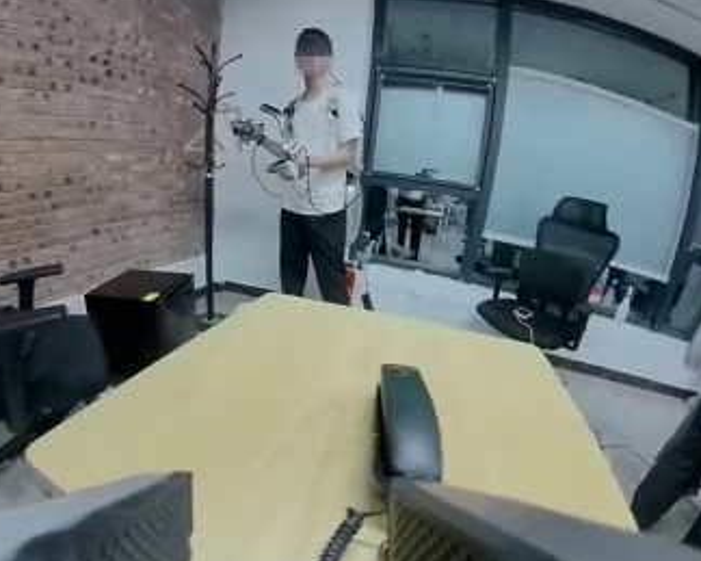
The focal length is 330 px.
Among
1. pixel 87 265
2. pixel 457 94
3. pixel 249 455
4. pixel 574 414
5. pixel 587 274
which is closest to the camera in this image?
pixel 249 455

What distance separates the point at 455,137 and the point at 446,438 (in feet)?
7.605

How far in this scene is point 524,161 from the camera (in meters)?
2.177

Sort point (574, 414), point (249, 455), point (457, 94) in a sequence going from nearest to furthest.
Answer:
1. point (249, 455)
2. point (574, 414)
3. point (457, 94)

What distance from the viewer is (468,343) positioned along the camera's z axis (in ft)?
1.986

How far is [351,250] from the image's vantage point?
2.517 meters

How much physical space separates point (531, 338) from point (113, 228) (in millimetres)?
2268

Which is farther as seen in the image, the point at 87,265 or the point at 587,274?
the point at 587,274

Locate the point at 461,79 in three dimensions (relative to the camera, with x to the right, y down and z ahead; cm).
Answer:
(79.5, -137.7, 208.4)

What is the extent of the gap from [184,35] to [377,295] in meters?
2.199

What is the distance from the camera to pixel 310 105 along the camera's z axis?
147.1 centimetres

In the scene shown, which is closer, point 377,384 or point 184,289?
point 377,384

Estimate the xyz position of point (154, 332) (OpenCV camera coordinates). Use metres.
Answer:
(-0.790, 0.201, 1.146)

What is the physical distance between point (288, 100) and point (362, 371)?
217.7cm

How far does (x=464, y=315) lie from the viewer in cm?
222.2

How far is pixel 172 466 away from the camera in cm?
22.9

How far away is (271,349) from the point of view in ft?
1.556

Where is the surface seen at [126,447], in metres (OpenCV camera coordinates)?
(-0.209, 0.157, 0.234)

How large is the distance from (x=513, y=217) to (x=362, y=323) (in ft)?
6.882

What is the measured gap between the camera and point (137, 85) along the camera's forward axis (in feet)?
4.778

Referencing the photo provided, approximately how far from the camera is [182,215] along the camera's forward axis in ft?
6.809

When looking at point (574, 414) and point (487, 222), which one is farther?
point (487, 222)

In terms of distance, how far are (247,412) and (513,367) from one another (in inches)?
17.94
